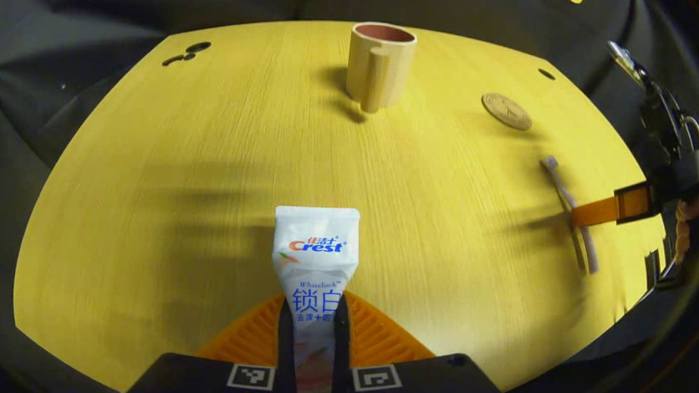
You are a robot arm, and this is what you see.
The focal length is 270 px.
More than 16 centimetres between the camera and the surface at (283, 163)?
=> yes
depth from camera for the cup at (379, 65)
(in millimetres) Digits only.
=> 229
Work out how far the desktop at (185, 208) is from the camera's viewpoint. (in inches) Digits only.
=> 8.5
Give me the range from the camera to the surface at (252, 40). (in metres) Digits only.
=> 0.412
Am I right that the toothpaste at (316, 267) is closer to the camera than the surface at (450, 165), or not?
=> yes
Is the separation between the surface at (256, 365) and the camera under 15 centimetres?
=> yes
